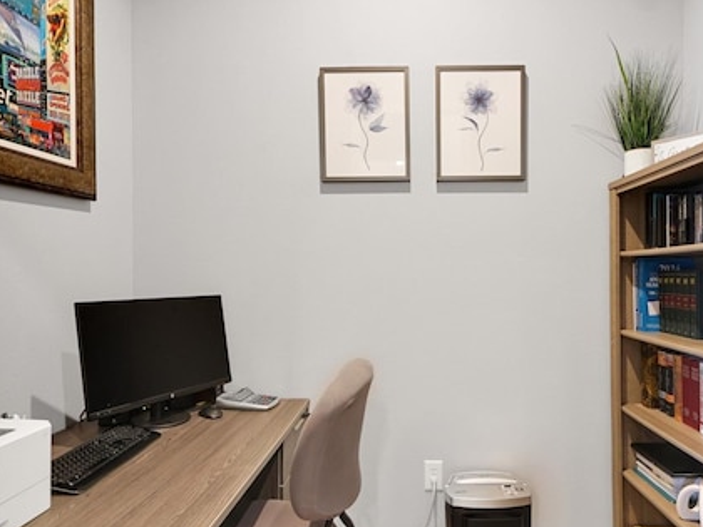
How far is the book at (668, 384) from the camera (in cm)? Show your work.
Edge pixels: (669, 353), (669, 415)
Physical size ≈ 22.8 cm
Size in the image = 415 − 353 = 62 px
Focal length ≈ 520 px
Distance from the camera = focal length × physical size / size in the image = 520 × 22.8 / 62 = 191.2 cm
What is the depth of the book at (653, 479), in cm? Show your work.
Edge pixels: (634, 464), (676, 498)
Physical size ≈ 19.5 cm
Size in the image = √((676 − 634)² + (498 − 464)²) = 54 px
Distance from the camera = focal length × physical size / size in the image = 520 × 19.5 / 54 = 187.8 cm
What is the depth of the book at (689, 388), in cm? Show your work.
Edge pixels: (690, 357), (690, 426)
Physical size ≈ 23.3 cm
Size in the image = 426 − 357 = 69 px
Distance from the camera = focal length × physical size / size in the image = 520 × 23.3 / 69 = 175.6 cm
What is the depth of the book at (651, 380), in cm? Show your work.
Edge pixels: (650, 346), (650, 408)
Physical size ≈ 24.3 cm
Size in the image = 408 − 346 = 62 px
Distance from the camera = focal length × physical size / size in the image = 520 × 24.3 / 62 = 203.8 cm
